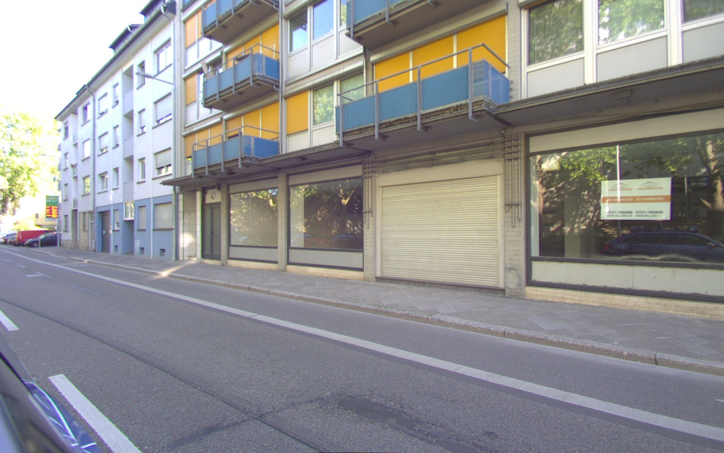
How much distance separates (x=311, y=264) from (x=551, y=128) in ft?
25.7

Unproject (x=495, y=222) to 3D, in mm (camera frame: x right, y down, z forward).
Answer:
(3060, -52, 8289)

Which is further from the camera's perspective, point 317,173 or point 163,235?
point 163,235

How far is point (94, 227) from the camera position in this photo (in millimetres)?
28835

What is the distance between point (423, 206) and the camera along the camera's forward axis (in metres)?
9.49

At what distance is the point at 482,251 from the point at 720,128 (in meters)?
4.36

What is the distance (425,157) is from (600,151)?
3.64 m

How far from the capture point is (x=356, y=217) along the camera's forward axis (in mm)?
21919

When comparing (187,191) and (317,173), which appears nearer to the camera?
(317,173)

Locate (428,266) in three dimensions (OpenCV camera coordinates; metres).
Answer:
(1.81, 1.00, 9.41)

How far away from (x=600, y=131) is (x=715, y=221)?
14.2 meters

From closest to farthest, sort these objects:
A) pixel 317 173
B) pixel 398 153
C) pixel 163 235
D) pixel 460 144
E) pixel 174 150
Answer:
pixel 460 144 < pixel 398 153 < pixel 317 173 < pixel 174 150 < pixel 163 235

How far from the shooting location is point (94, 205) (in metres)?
28.8

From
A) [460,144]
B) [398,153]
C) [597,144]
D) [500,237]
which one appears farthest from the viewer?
[398,153]

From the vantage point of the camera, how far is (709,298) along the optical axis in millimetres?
5991

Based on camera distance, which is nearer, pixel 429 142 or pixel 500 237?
pixel 500 237

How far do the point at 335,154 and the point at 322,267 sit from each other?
3.50 meters

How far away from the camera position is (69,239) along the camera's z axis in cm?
3431

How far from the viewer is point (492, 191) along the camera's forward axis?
834 cm

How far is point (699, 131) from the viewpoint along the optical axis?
611 centimetres

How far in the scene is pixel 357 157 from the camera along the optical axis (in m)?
10.7

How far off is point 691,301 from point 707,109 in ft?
9.88

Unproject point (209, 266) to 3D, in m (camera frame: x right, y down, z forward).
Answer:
(-6.36, 1.74, 16.29)
